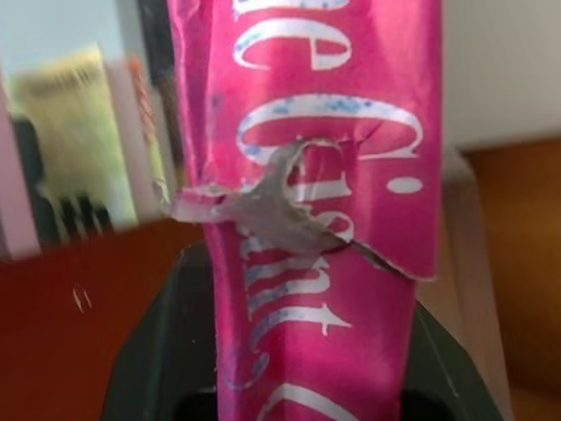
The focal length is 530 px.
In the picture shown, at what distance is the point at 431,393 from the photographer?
63 mm

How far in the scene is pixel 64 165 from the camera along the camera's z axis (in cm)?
24.4

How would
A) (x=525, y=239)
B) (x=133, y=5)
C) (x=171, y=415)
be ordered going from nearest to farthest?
(x=171, y=415) → (x=525, y=239) → (x=133, y=5)

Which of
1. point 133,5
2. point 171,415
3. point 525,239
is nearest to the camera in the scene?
point 171,415

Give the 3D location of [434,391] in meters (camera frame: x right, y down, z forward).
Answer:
(0.018, 0.021, 0.064)

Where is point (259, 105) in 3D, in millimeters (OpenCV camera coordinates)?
(-3, -12, 61)

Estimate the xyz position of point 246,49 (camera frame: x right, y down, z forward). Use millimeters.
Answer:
(-4, -19, 61)

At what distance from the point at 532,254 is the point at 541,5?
0.466 feet

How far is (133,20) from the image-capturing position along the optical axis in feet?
1.934

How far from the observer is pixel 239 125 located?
6.2 cm

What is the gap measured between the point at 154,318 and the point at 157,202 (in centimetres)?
19.2

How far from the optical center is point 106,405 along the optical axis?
0.059 meters

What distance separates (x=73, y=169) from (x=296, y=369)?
0.213 metres

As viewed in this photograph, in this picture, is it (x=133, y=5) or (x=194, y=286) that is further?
(x=133, y=5)

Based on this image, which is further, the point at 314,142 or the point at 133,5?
the point at 133,5

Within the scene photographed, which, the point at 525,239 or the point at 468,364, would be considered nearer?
the point at 468,364

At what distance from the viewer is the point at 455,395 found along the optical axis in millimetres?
64

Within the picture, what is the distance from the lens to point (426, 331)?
0.074 metres

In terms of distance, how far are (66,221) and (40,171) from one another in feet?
0.090

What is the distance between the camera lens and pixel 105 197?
0.243 meters

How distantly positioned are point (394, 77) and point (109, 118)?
20.1 centimetres

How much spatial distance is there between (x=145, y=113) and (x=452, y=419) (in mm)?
221

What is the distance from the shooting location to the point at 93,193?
244 mm
